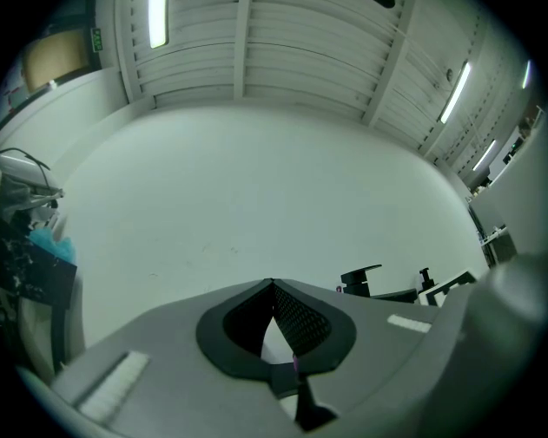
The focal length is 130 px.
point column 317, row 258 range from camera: 32.7 cm
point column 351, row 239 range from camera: 37.0 cm
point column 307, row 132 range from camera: 77.5 cm
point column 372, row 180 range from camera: 56.4 cm
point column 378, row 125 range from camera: 180.1 cm
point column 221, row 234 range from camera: 32.8 cm
